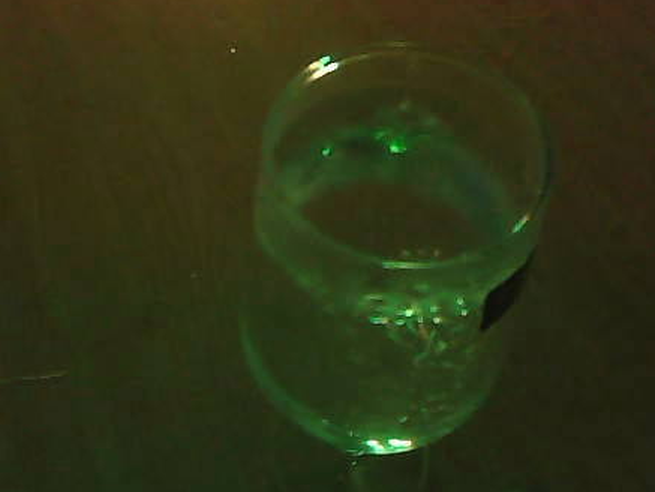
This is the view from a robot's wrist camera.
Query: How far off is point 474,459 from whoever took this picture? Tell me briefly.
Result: Looking through the camera, point 474,459 is about 32.4 cm away.
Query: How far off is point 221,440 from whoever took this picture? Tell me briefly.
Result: Looking through the camera, point 221,440 is about 32.7 cm away.
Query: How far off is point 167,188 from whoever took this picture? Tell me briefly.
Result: Looking through the camera, point 167,188 is about 40.5 cm away.
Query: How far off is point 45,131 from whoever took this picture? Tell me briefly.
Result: Looking through the camera, point 45,131 is about 42.8 cm away.
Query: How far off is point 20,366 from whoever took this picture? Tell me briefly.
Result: Looking through the camera, point 20,366 is about 34.6 cm away.
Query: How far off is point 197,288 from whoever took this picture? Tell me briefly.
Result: Looking through the camera, point 197,288 is about 36.9 cm away.
